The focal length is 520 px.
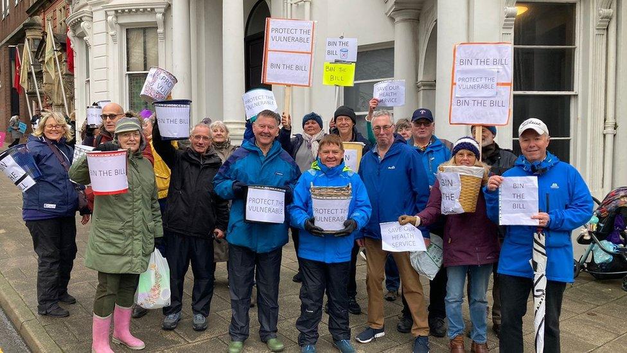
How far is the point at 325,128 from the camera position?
34.2ft

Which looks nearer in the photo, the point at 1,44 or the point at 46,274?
the point at 46,274

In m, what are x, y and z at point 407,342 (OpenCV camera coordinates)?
(0.82, 1.45, 4.53)

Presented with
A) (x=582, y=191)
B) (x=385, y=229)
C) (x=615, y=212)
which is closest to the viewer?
(x=582, y=191)

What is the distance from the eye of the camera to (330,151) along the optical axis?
4.08 meters

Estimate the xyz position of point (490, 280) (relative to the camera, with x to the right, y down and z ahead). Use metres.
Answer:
(2.14, 1.26, 6.27)

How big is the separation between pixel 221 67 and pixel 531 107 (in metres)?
7.56

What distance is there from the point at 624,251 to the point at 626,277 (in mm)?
295

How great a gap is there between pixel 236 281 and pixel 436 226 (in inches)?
70.3

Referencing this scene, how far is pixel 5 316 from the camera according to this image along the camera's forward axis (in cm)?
540

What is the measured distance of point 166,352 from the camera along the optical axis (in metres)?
4.29

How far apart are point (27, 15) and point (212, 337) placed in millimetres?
30656

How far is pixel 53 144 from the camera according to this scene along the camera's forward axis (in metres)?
5.17

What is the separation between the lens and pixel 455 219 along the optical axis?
13.6 feet

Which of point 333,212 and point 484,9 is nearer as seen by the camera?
point 333,212

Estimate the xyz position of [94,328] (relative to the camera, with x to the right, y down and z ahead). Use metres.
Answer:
(-1.74, 1.21, 4.11)

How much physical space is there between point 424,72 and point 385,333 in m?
5.73

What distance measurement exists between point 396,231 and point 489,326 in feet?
5.08

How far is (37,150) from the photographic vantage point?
5008mm

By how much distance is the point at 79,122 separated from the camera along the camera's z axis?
15.8 m

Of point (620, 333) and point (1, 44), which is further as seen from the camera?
point (1, 44)

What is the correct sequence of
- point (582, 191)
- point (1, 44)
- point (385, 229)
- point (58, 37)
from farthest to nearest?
point (1, 44)
point (58, 37)
point (385, 229)
point (582, 191)

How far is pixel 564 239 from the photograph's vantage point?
3.55 m
